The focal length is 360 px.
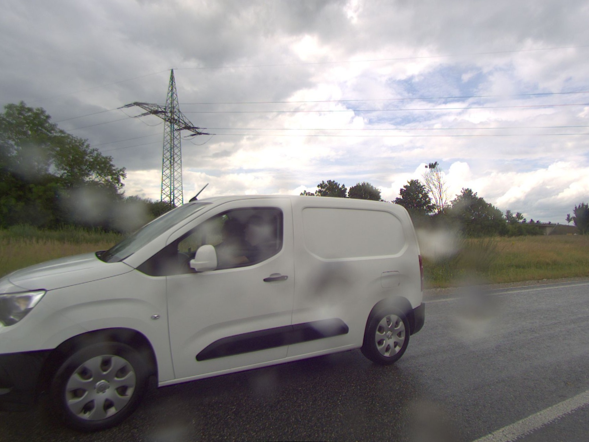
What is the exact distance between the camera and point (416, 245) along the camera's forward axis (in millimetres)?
4236

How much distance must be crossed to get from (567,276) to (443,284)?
1045 centimetres

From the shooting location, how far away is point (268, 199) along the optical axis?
167 inches

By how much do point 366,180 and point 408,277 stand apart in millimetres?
72525

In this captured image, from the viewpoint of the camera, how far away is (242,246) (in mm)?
3161

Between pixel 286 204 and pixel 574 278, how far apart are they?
11375 millimetres

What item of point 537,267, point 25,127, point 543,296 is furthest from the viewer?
point 25,127

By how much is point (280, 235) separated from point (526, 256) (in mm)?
17702

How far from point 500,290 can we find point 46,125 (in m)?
44.4

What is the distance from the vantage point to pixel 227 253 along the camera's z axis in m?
3.16

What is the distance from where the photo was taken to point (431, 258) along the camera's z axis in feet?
14.0

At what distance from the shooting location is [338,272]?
3597 mm

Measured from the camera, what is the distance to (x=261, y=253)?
3.26m

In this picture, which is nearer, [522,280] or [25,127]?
[522,280]

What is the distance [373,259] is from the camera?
12.6ft

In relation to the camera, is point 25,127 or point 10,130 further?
point 10,130

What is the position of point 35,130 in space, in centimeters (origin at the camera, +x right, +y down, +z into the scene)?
(-2535, -849, 3598)

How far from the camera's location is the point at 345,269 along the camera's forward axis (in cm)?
365

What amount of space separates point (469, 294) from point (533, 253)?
1234cm

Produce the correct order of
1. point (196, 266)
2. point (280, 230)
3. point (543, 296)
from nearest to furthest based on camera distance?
point (196, 266), point (280, 230), point (543, 296)

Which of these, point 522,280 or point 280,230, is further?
point 522,280

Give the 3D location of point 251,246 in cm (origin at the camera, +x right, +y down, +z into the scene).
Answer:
(-38, 22, 325)

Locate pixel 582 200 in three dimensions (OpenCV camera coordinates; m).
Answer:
(45.15, -3.10, 56.22)
